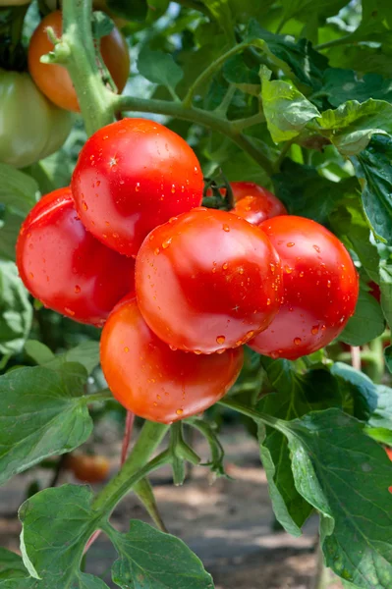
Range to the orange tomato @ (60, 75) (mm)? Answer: approximately 723mm
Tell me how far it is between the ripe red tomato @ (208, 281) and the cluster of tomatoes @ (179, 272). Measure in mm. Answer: approximately 15mm
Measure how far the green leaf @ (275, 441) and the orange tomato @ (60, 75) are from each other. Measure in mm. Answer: approximately 276mm
